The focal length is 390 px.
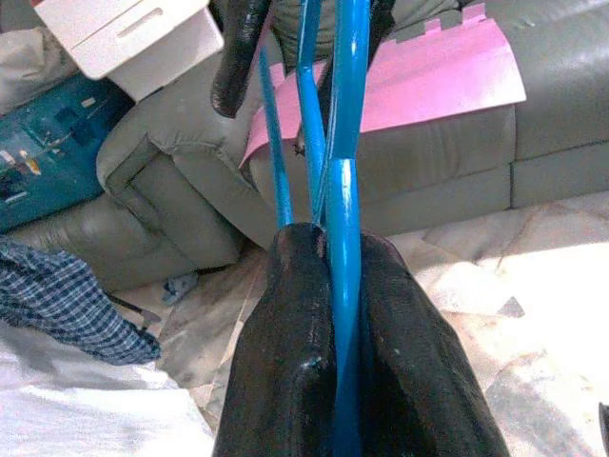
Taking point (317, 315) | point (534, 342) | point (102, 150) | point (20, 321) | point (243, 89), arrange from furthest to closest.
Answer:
1. point (102, 150)
2. point (534, 342)
3. point (20, 321)
4. point (243, 89)
5. point (317, 315)

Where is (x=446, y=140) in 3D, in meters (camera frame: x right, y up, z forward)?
(0.273, 0.172, 0.756)

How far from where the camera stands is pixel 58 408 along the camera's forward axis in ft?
1.97

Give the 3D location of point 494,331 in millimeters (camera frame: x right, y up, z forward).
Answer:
(395, -219, 816)

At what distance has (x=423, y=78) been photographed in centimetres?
78.9

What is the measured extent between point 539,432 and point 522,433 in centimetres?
2.6

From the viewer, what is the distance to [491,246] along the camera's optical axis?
939 mm

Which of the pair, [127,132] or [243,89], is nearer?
[243,89]

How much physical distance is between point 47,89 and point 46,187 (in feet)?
0.85

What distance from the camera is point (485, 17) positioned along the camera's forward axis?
2.840 ft

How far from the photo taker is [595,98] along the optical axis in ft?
2.25

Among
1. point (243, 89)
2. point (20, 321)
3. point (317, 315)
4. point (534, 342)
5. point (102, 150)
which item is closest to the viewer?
point (317, 315)

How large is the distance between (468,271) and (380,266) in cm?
93.1

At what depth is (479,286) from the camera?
0.89m

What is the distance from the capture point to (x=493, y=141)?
0.75 m

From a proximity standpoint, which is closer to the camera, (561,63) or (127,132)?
(561,63)

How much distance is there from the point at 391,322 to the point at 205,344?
3.583ft

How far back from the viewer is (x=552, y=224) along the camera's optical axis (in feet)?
2.99

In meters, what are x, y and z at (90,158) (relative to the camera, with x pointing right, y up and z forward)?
(-0.548, 0.177, 0.977)

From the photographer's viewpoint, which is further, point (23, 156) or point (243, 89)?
point (23, 156)

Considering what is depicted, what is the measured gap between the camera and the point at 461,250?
0.96m

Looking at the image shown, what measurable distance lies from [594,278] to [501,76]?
0.47 meters

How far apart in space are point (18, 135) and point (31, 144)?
0.04 m
